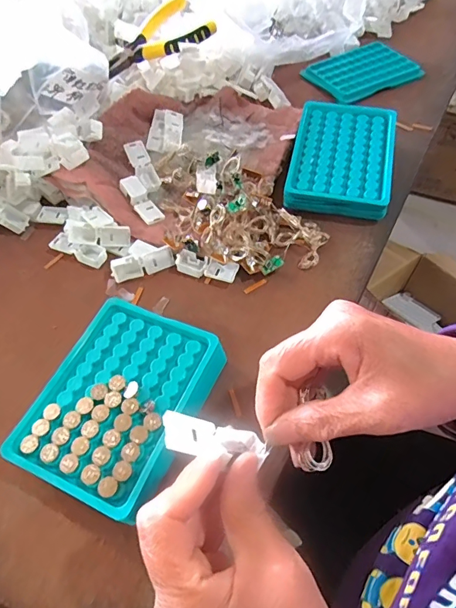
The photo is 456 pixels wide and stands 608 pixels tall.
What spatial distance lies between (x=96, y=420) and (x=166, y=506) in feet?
0.39

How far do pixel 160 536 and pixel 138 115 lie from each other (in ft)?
1.39

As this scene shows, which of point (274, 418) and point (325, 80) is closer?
point (274, 418)

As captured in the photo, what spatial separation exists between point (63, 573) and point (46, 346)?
165mm

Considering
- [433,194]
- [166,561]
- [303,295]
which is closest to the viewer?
[166,561]

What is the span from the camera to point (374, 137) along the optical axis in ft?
1.42

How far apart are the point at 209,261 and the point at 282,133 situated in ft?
0.65

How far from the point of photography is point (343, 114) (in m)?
0.45

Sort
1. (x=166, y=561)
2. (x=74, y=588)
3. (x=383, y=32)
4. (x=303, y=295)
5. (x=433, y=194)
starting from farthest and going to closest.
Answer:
(x=433, y=194)
(x=383, y=32)
(x=303, y=295)
(x=74, y=588)
(x=166, y=561)

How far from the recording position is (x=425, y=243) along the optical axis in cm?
133.1

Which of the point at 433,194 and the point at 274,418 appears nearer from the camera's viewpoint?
the point at 274,418

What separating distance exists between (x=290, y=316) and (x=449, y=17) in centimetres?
57.2

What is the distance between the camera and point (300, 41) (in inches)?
20.55

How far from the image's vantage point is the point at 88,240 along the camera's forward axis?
1.317 feet

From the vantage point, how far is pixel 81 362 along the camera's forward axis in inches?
12.12

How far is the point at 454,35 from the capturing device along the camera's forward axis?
60.6 centimetres

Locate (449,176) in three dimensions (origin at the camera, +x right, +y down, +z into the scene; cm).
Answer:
(67.9, -39.0, 131.6)

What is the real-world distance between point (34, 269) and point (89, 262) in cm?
5.6

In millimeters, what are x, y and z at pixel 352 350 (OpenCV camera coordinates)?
(59, 22, 204)

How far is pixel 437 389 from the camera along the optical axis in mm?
201

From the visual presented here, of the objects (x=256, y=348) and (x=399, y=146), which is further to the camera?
(x=399, y=146)

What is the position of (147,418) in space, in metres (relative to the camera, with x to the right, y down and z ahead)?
(-0.052, 0.074, 0.275)

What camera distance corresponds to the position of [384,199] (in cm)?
39.5
